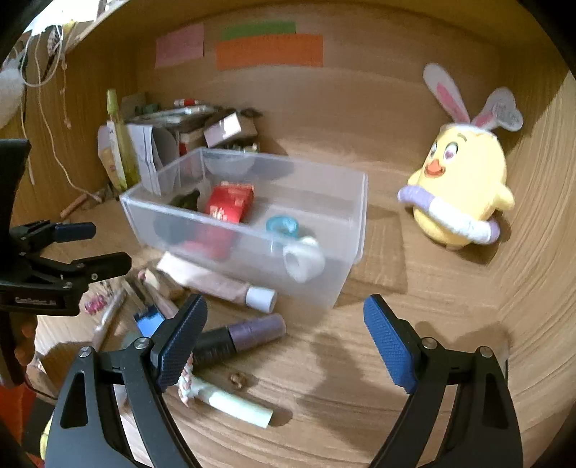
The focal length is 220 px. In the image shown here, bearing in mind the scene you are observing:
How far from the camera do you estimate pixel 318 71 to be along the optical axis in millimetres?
291

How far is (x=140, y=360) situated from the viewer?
0.055 m

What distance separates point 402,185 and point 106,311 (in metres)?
0.488

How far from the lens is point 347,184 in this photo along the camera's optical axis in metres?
0.275

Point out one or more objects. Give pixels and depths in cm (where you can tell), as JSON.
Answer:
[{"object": "dark purple bottle", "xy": [241, 337], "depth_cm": 15.3}, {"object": "white tape roll", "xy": [302, 257], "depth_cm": 16.6}, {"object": "white cap", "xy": [261, 298], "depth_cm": 18.6}, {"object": "pink braided cord", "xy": [185, 380]}]

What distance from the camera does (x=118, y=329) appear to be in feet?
0.530

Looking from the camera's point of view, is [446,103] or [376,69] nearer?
[446,103]

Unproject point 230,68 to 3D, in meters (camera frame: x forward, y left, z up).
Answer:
(0.323, 0.102, 0.325)

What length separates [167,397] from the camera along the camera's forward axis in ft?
0.403

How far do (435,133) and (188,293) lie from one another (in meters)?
0.433

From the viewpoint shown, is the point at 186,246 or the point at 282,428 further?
the point at 186,246

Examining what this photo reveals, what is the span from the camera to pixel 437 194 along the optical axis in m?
0.220

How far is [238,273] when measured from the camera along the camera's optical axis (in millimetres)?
213

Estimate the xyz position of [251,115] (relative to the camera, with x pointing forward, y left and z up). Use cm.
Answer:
(35.8, 6.0, 22.6)

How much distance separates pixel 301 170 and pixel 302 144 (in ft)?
0.430

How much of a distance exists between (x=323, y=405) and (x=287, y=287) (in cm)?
10.9

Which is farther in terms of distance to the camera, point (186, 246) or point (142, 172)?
point (142, 172)

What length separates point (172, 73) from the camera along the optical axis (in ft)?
1.139
